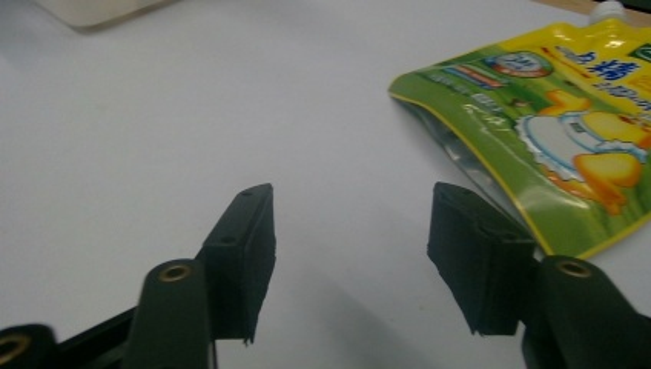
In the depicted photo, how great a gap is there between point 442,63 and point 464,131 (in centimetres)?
7.8

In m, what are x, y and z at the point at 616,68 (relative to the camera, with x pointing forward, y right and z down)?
(0.208, 0.183, -0.073)

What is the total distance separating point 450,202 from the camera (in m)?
0.088

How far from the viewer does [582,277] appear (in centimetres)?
6.3

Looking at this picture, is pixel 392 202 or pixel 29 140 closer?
pixel 392 202

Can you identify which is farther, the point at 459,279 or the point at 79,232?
the point at 79,232

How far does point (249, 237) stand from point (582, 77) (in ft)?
0.748

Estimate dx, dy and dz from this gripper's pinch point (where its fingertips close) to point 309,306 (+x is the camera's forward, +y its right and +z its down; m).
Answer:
(0.024, -0.015, 0.043)

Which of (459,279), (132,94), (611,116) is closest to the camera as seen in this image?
(459,279)

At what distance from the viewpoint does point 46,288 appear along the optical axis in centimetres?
14.4

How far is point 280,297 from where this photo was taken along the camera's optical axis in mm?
138

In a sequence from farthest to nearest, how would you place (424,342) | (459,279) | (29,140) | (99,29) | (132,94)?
(99,29)
(132,94)
(29,140)
(424,342)
(459,279)

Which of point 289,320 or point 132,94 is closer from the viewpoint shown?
point 289,320

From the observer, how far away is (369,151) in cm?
19.0

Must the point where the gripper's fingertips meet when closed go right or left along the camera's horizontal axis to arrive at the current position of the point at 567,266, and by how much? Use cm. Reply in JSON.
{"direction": "right", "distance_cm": 4.0}

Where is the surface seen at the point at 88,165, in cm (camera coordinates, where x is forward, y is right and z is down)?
(18.9, -13.5, -1.1)

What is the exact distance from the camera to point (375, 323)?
5.16 inches

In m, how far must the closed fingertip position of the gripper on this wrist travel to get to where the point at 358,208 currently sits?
0.054

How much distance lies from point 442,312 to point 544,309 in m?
0.076

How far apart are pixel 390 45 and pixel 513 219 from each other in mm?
171

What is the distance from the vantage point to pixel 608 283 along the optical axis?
6.2 cm

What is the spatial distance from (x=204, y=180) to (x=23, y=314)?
0.092 meters

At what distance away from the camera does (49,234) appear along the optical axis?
0.527 feet

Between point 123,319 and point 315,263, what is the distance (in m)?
0.092

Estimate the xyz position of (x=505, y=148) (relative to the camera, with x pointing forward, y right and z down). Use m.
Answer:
(0.159, 0.086, -0.017)

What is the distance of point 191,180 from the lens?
18.0 centimetres

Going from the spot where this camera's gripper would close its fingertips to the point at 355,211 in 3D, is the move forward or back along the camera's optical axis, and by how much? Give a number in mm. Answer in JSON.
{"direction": "forward", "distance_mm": 52}
